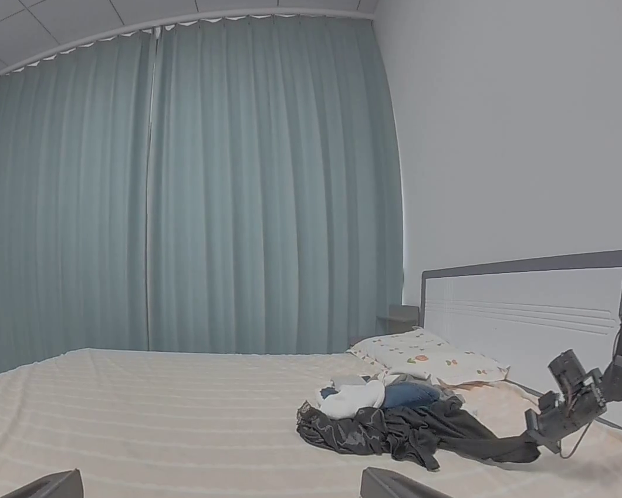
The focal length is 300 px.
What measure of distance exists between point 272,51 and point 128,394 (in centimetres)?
242.2

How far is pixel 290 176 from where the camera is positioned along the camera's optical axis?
204.8 centimetres

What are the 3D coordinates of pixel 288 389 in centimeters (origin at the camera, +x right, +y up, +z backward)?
(-5.8, -46.2, -95.4)

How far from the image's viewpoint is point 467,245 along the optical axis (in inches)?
55.93

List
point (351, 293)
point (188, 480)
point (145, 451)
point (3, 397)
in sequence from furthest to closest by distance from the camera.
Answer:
point (351, 293) → point (3, 397) → point (145, 451) → point (188, 480)

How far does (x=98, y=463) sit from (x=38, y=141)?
2581 mm

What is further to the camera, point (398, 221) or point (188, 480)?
point (398, 221)

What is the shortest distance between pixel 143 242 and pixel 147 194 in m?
0.337

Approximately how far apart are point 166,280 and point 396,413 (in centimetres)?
163.3

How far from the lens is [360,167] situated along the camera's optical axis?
2.149 meters

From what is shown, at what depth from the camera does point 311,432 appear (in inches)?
23.26

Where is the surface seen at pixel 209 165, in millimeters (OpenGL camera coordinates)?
(-639, 575, -1969)

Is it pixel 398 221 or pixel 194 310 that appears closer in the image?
pixel 194 310

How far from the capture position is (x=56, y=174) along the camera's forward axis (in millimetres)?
1777

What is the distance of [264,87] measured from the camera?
2.120 metres

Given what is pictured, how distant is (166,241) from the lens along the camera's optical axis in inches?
72.78

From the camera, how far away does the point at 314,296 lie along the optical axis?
1965 mm

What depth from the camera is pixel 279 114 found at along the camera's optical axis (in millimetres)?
2104

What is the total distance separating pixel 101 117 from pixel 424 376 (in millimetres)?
2521

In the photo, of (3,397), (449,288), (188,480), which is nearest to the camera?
(188,480)

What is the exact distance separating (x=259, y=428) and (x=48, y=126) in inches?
105.23

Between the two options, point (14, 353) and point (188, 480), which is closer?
point (188, 480)

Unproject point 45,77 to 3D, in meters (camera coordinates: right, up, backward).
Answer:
(-2.065, 1.656, -1.879)
